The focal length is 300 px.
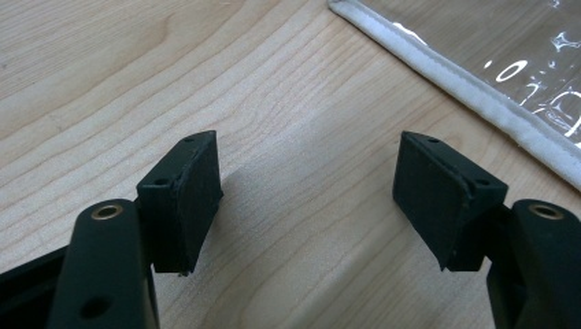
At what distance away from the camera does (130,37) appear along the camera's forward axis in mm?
133

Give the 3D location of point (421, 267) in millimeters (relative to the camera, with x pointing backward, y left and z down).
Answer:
(-93, -42, 33)

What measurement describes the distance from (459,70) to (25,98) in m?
0.175

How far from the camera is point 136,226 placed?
0.063 m

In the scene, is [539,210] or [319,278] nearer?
[539,210]

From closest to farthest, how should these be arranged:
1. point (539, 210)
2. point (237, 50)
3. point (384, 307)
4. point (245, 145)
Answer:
point (539, 210)
point (384, 307)
point (245, 145)
point (237, 50)

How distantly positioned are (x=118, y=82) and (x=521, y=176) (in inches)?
6.34

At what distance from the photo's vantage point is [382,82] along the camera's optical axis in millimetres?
125

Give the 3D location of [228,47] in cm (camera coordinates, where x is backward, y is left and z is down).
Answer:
(-13.2, 2.7, -5.2)

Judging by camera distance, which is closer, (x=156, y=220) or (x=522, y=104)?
(x=156, y=220)

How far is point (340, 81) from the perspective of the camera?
125mm

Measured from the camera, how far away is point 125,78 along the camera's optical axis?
12.3cm

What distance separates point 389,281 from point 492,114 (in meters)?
0.074

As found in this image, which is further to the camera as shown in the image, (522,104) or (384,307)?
(522,104)

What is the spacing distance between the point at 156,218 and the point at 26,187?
69 mm

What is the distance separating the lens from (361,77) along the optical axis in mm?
126

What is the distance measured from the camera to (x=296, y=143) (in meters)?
0.112

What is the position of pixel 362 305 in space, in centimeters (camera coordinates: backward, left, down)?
(-8.9, -2.2, 4.2)

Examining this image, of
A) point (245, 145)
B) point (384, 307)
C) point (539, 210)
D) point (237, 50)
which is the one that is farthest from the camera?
point (237, 50)

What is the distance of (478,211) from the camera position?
0.216ft

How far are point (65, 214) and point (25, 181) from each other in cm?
2.1

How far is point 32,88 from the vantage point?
0.120 metres
